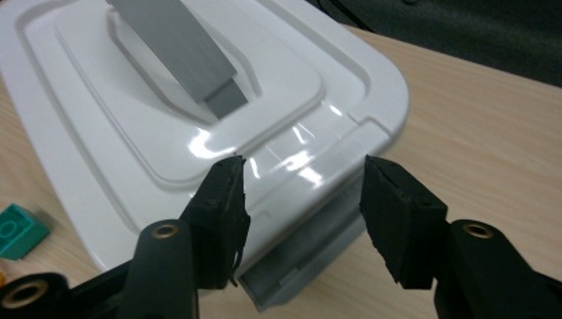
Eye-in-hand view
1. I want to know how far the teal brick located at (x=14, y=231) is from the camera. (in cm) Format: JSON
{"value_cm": 23.3}
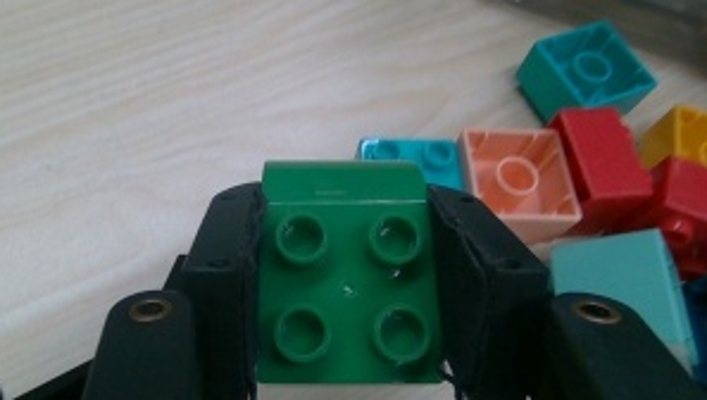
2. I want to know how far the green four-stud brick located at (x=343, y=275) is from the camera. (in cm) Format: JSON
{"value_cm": 9.6}
